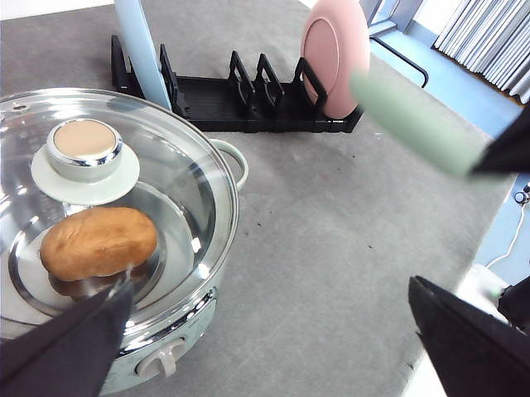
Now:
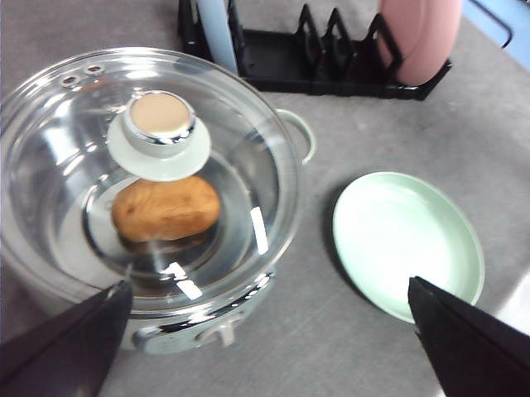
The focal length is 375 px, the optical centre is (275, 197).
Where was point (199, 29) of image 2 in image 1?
[133, 76]
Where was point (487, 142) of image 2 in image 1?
[412, 165]
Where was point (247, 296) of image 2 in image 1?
[185, 318]
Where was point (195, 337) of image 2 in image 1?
[135, 367]
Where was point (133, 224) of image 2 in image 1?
[64, 260]
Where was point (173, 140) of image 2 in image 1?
[99, 161]
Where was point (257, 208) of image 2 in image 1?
[197, 236]
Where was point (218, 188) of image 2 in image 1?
[157, 223]
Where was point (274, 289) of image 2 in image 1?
[221, 320]
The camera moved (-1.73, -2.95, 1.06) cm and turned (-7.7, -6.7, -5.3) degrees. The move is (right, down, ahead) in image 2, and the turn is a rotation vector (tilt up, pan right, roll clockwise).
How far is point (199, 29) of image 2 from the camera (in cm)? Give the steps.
In image 1: (133, 76)
Lens distortion: small
With the camera's turn undone = (133, 76) rotated by (7.7, 6.7, 5.3) degrees = (189, 12)
Shift in y = 12 - 29 = -17 px
Pixels from centre = 12 - 197 = -185 px
Depth = (focal length * move down - pixels from centre * move ahead) / shift = (375 * (-2.95) - (-185) * 1.06) / (-17) = (-1106.25 - (-196.1)) / (-17) = -910.15 / (-17) = 53.5 cm
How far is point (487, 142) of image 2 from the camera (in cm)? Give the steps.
In image 1: (412, 165)
Lens distortion: small
With the camera's turn undone = (412, 165) rotated by (7.7, 6.7, 5.3) degrees = (472, 126)
Shift in y = 126 - 142 = -16 px
Pixels from centre = 126 - 197 = -71 px
Depth = (focal length * move down - pixels from centre * move ahead) / shift = (375 * (-2.95) - (-71) * 1.06) / (-16) = (-1106.25 - (-75.26)) / (-16) = -1030.99 / (-16) = 64.4 cm
